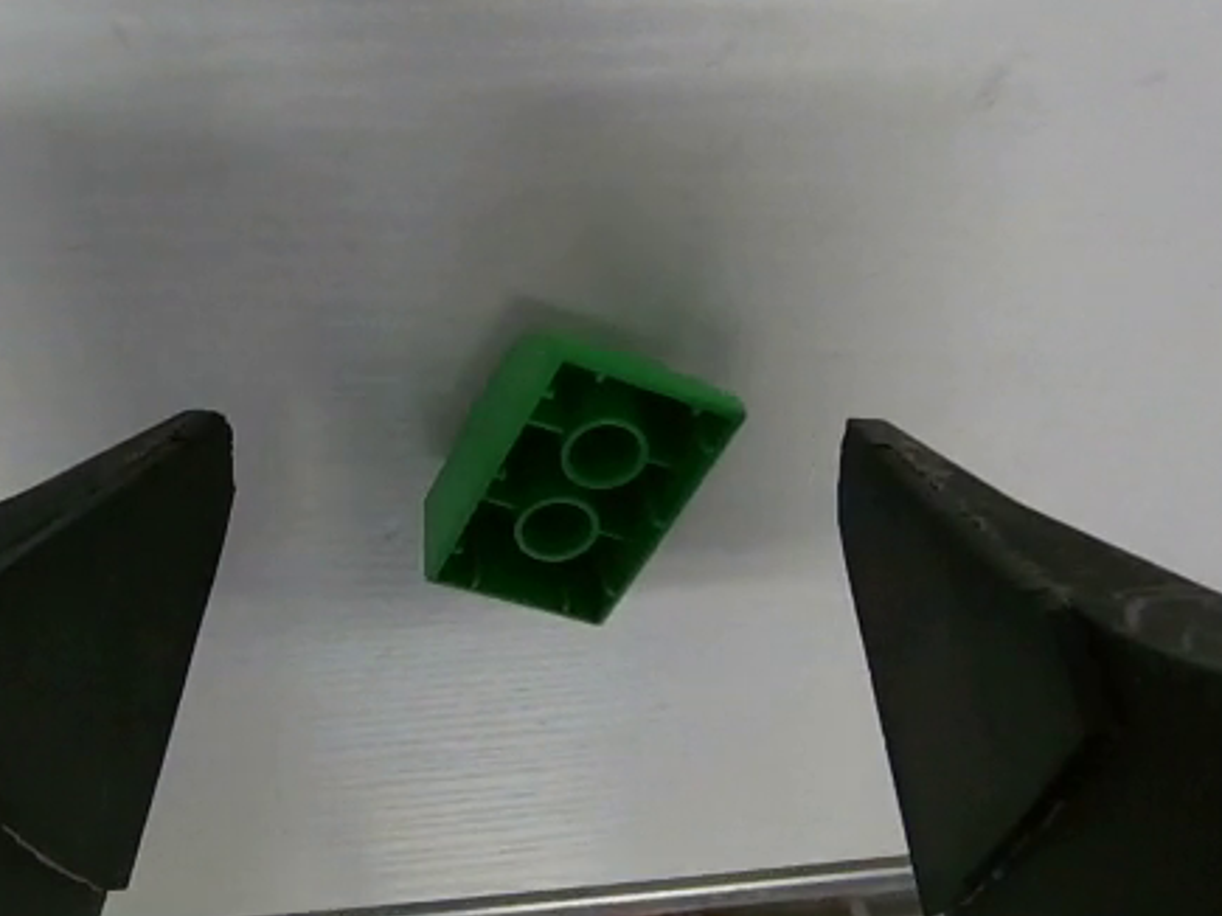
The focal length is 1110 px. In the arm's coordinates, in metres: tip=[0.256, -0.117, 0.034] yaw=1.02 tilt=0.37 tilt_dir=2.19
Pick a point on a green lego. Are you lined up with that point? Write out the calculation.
Green lego: at (585, 445)
Spot straight below the gripper: (520, 394)
Error right in the picture ≈ 0.009 m
Error up in the picture ≈ -0.011 m
Picture right, in the arm's axes = (cos(yaw), sin(yaw)) = (cos(1.02), sin(1.02)) = (0.523, 0.852)
Picture up, in the arm's axes = (-sin(yaw), cos(yaw)) = (-0.852, 0.523)
Move = error right × picture right + error up × picture up = 0.009 × (0.523, 0.852) + (-0.011) × (-0.852, 0.523) = (0.014, 0.002) m
Goal = tip + move = (0.256, -0.117) + (0.014, 0.002) = (0.270, -0.115) m
Length of the move = √(0.014² + 0.002²) = 0.014 m
Lined up (within 0.02 m)? 0.014 < 0.02, so yes
